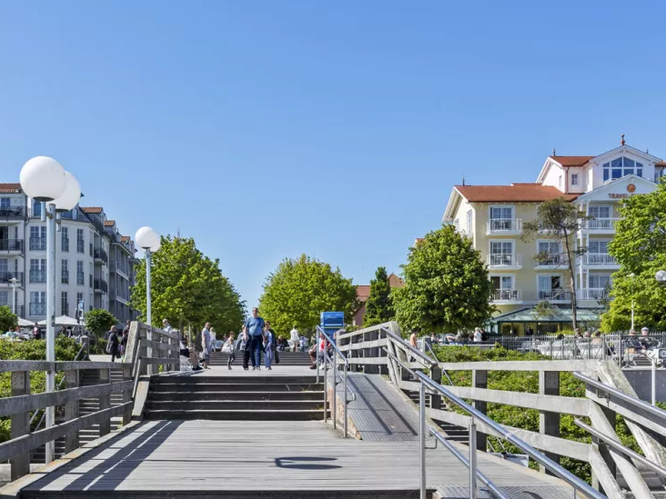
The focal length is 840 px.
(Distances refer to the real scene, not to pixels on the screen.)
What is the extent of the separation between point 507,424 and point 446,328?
145 ft

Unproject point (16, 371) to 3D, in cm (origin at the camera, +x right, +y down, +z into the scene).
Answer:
(-251, 96, 640)

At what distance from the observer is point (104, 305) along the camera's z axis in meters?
76.7

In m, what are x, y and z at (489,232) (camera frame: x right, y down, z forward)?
(13.26, -1.27, 73.88)

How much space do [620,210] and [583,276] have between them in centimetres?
1515

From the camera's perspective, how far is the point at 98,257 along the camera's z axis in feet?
244

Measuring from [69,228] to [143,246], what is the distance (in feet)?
174

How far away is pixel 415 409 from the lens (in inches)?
458

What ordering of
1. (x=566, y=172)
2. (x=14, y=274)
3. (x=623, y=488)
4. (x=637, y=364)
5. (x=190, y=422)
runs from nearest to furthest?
(x=623, y=488), (x=190, y=422), (x=637, y=364), (x=14, y=274), (x=566, y=172)

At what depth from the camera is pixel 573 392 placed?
12353 millimetres

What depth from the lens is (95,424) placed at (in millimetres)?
10245

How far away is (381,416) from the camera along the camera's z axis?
11332 mm

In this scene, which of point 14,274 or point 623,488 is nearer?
point 623,488

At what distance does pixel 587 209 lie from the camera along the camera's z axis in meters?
73.1

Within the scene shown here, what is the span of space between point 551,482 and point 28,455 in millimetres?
4254

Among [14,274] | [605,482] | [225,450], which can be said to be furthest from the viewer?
[14,274]

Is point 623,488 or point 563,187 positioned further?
point 563,187

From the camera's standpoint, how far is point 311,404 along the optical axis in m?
14.9

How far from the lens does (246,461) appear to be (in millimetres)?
8085

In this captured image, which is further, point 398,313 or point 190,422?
point 398,313

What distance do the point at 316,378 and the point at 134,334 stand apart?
12.2ft

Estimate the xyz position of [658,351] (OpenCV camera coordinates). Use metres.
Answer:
(10.17, 3.29, 27.24)

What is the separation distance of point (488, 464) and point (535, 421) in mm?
5661
